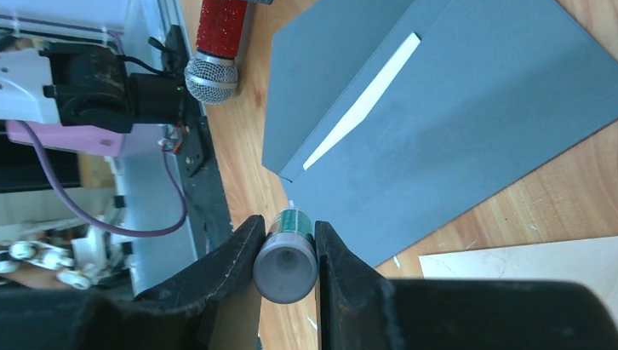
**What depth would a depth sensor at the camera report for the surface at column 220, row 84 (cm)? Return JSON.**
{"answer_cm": 34.1}

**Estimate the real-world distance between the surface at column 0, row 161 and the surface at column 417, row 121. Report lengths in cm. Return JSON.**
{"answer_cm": 487.0}

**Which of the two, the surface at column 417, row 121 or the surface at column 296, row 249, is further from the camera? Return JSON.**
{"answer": "surface at column 417, row 121"}

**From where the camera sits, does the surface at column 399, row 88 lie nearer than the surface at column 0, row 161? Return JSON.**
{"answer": true}

